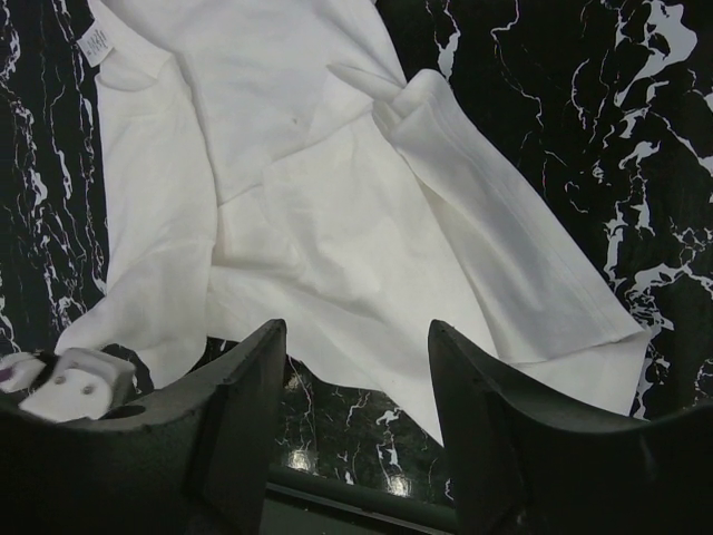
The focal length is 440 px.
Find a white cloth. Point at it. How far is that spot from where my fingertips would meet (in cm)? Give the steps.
Where the fingertips would meet: at (355, 329), depth ≈ 14.9 cm
White cloth: at (374, 220), depth ≈ 30.5 cm
Forward = object depth - fingertip depth = 30.5 - 14.9 = 15.6 cm
Right of the fingertips ≈ 1.1 cm
Down from the fingertips ≈ -5.6 cm
Straight-line distance = √(forward² + right² + down²) = √(15.6² + 1.1² + (-5.6)²) = 16.6 cm
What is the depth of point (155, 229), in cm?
42.9
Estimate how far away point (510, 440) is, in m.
0.070
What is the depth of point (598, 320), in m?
0.275
